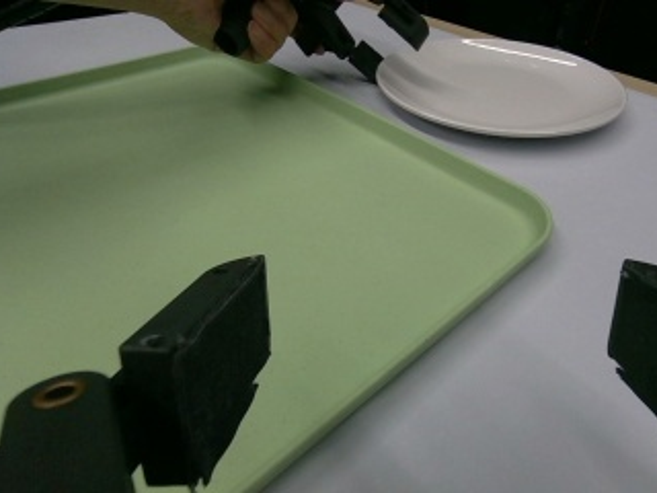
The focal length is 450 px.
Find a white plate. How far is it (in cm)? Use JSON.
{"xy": [504, 87], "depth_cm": 38.1}
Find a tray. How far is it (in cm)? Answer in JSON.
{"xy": [165, 165], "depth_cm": 28.6}
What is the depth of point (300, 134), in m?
0.317
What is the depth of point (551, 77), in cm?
39.6
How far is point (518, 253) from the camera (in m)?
0.230
